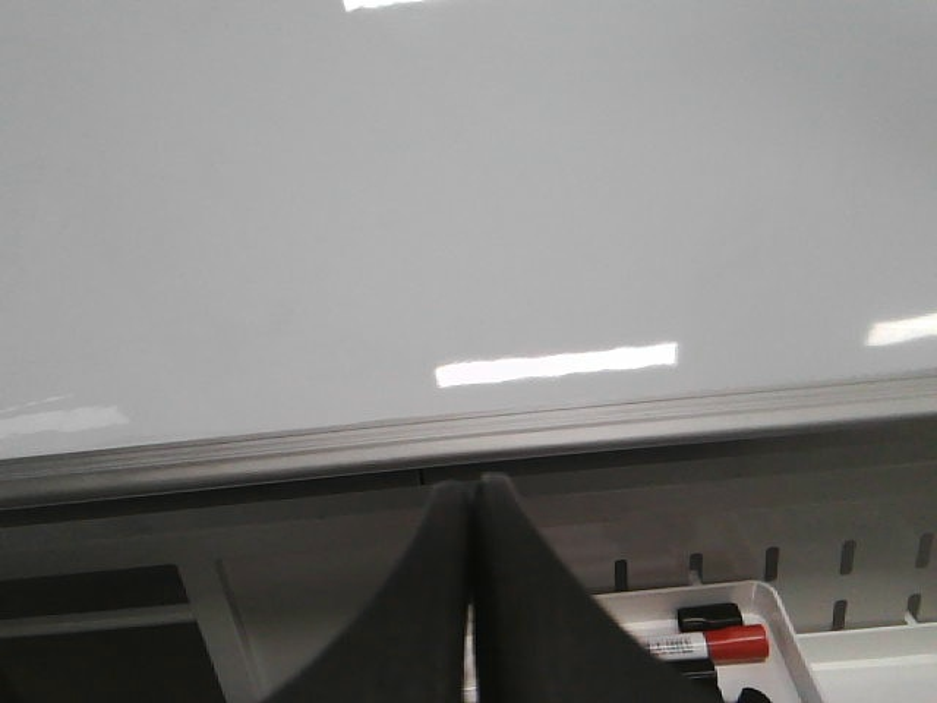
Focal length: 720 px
(1) what in-plane offset gets the end effector aligned with the marker seen at (729, 645) in the wrist cam view
Answer in millimetres. Return JSON. Count right and up as positive.
Solution: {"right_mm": 130, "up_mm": -203}
(2) Along the approach vector, what's the offset from the TCP to the marker seen at (729, 645) in millimetres? Return JSON.
Solution: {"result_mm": 186}
